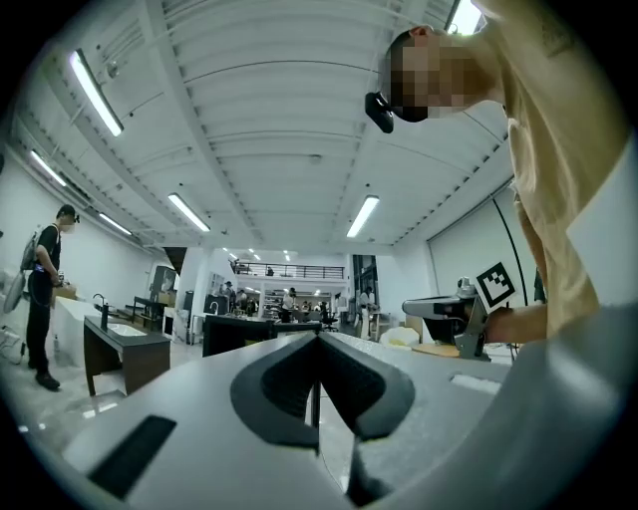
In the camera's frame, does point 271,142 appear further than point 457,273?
No

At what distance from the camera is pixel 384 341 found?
3060 mm

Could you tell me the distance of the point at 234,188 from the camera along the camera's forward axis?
2.11m

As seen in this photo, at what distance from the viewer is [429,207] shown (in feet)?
7.98

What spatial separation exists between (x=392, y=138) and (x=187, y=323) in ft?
17.08

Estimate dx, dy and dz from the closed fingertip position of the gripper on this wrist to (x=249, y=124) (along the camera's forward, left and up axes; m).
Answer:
(1.098, 0.740, 1.464)

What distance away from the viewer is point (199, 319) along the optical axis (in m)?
2.88

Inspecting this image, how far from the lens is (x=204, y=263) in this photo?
337.2 centimetres

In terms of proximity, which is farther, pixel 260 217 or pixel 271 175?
pixel 260 217

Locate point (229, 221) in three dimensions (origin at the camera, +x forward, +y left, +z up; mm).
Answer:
(2950, 1927, 756)

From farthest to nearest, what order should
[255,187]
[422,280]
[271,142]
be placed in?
1. [422,280]
2. [255,187]
3. [271,142]

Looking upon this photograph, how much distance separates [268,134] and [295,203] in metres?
1.25

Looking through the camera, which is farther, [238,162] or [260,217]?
[260,217]

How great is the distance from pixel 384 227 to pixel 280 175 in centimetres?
241.9

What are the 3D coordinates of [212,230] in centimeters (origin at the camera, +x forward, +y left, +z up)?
(322.9, 259.6, 63.5)

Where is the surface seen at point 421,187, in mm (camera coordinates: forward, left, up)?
(2007, -1633, 1097)

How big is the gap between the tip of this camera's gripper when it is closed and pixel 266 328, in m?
0.67

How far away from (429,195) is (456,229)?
3.184 ft

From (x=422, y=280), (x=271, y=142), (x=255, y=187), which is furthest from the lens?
(x=422, y=280)

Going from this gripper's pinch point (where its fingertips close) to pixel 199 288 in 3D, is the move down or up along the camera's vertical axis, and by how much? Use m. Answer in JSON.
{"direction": "down", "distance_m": 0.744}

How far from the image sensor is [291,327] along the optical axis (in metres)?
0.71

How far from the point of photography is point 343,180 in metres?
2.02

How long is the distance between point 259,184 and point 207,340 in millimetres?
2140

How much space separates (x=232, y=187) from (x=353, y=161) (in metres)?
1.84

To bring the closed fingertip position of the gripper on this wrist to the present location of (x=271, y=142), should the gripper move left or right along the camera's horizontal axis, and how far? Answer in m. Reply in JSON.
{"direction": "left", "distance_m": 0.549}

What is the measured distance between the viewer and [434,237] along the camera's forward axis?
9.439 feet

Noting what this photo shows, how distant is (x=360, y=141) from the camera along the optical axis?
1.44m
